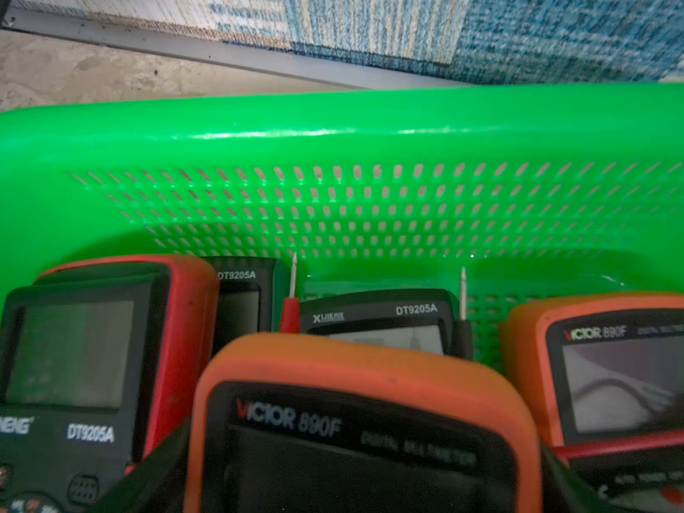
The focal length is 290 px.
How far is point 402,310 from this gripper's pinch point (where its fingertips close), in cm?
4.5

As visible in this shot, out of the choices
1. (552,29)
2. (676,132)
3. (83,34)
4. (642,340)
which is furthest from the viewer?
(83,34)

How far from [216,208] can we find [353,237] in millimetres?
59

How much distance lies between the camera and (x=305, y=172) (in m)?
0.103

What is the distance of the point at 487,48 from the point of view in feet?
0.680

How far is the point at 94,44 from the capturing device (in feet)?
0.822

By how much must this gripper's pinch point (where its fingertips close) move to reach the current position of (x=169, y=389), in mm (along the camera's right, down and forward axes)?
(-63, -7, 7)

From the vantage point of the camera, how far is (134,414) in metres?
0.096

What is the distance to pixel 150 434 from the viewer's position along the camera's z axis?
0.096 metres

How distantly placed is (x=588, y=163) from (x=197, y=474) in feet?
0.455

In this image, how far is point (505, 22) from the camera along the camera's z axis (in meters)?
0.190

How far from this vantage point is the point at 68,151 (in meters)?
0.101

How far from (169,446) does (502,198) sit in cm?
12.6

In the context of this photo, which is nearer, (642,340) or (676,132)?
(676,132)

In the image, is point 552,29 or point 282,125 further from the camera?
point 552,29

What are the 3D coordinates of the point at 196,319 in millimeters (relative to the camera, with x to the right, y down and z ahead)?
(-58, 23, 115)

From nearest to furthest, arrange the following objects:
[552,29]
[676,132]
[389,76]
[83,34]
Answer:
1. [676,132]
2. [552,29]
3. [389,76]
4. [83,34]

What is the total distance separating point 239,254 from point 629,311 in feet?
0.543

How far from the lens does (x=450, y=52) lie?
0.217 meters

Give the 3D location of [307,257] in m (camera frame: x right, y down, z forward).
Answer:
(-0.018, 0.000, 0.146)

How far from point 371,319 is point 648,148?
10.6 centimetres

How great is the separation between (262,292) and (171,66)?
0.215m

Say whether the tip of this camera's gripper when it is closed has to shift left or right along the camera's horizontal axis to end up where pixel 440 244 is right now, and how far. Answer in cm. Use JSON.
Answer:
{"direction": "right", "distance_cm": 4.3}

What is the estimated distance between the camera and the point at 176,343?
0.107m

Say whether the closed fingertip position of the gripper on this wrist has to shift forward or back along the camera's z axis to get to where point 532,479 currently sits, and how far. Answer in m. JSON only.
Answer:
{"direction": "back", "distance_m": 0.040}

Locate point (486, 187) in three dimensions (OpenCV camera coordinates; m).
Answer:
(0.053, -0.024, 0.104)

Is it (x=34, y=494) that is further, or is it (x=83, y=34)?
(x=83, y=34)
